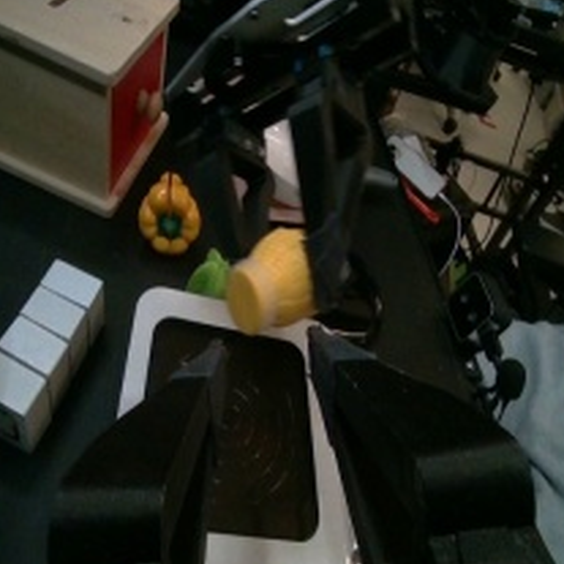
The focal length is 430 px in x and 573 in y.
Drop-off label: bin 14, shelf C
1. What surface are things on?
They are on a black tabletop.
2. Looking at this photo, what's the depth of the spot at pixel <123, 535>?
6.7 cm
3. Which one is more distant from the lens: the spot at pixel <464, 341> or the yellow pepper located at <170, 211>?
the spot at pixel <464, 341>
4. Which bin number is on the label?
Bin 14
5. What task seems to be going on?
A robot gripper is moving a yellow object over a white-rimmed dark panel.
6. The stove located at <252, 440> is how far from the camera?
27.9 cm
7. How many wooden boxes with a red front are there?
One
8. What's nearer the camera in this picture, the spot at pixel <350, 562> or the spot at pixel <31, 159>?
the spot at pixel <350, 562>
